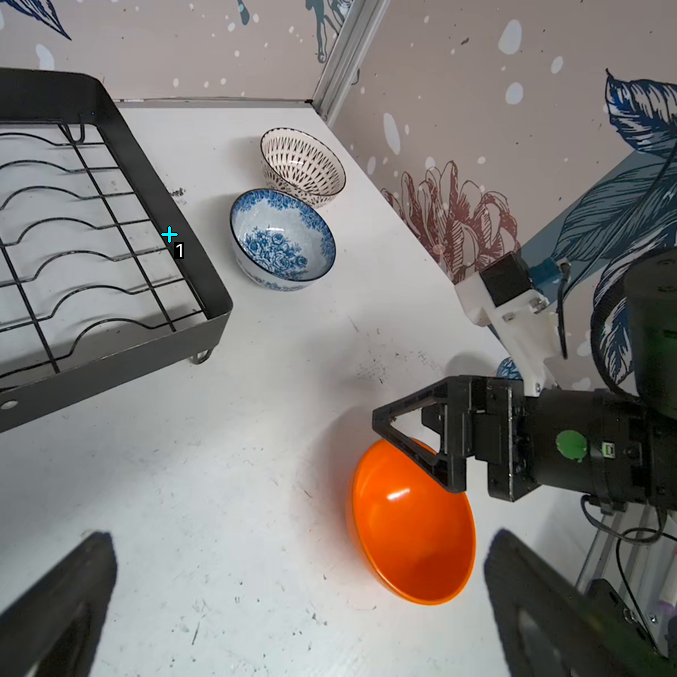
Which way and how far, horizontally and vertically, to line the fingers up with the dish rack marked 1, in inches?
4.6 inches left, then 0.1 inches up.
